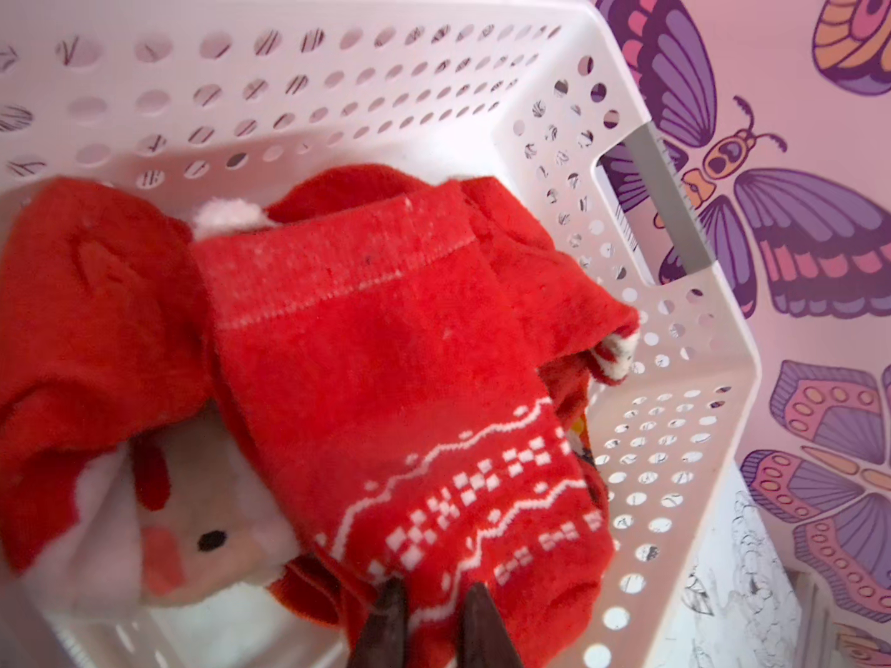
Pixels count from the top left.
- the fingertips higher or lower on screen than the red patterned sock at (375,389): Lower.
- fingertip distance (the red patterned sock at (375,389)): 5 cm.
